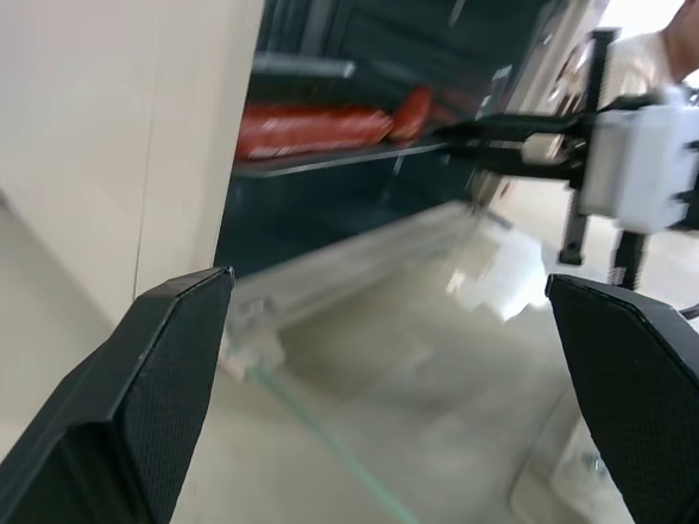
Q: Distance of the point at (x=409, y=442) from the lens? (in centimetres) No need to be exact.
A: 20 cm
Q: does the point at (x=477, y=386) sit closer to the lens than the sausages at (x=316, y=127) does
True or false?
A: false
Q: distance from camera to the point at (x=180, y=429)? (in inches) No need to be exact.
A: 3 in
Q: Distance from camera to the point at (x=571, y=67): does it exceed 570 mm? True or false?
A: false
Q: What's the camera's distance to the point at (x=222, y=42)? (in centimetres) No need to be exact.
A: 11 cm
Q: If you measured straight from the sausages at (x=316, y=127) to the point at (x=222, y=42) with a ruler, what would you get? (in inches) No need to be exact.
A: 4 in
